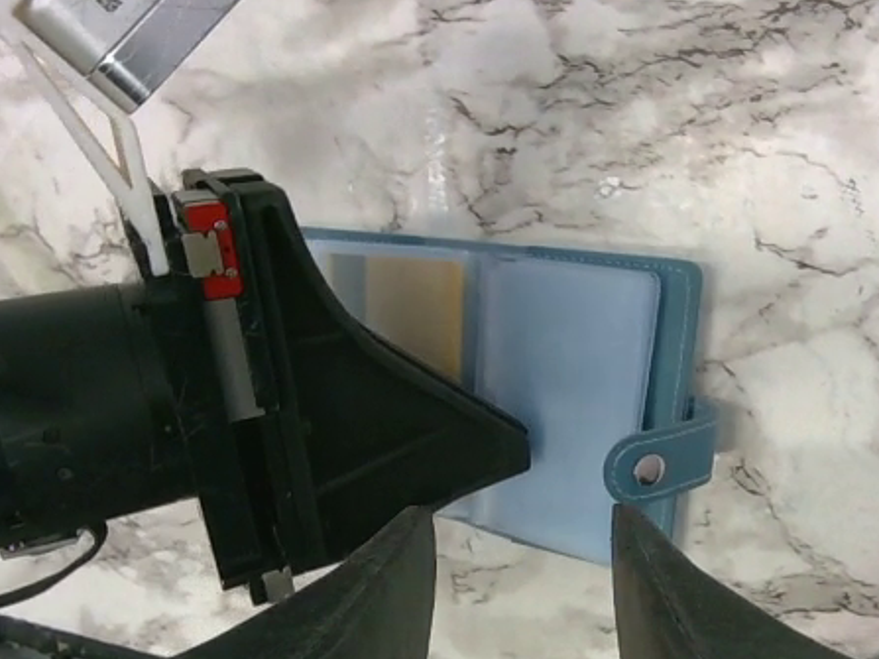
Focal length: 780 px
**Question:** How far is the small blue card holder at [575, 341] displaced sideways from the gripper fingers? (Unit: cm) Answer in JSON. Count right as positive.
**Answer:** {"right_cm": 1.4}

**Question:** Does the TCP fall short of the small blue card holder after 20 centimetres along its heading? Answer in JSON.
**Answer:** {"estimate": false}

